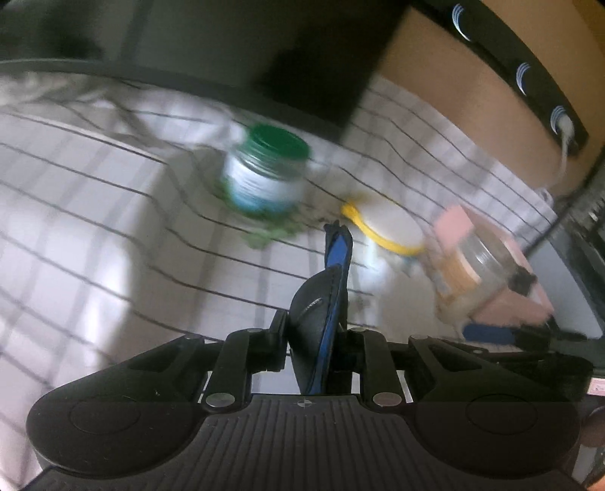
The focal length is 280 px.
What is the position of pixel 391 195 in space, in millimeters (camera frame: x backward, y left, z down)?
(-397, -128, -79)

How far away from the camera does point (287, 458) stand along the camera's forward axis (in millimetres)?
42

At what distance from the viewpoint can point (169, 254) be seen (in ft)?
0.668

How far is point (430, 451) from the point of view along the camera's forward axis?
40mm

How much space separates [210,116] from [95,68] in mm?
165

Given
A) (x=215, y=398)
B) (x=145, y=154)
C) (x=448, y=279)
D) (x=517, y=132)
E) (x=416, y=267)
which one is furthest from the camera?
(x=517, y=132)

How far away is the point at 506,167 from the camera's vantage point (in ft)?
1.422

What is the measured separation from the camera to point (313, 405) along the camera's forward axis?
0.059 meters

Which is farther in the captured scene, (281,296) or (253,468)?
(281,296)

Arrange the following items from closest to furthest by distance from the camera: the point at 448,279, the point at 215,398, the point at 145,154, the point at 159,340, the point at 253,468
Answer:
1. the point at 253,468
2. the point at 215,398
3. the point at 159,340
4. the point at 145,154
5. the point at 448,279

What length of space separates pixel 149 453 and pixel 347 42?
303 millimetres

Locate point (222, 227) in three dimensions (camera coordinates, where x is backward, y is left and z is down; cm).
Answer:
(-25.8, 7.6, -2.1)

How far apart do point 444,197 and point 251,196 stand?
0.374m

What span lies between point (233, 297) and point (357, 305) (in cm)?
11.7

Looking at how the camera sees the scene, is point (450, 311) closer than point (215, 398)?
No

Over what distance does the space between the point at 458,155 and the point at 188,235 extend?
0.408 m

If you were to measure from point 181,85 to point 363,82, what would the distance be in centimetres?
18.3

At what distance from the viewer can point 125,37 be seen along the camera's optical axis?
18.6 cm

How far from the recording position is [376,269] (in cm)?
30.3

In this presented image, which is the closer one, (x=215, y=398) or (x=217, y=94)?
(x=215, y=398)

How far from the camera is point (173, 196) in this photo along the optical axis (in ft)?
0.722

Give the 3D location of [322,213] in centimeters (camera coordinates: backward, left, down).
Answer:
(-34.1, -2.2, -4.3)

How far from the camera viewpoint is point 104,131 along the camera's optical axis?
0.650ft
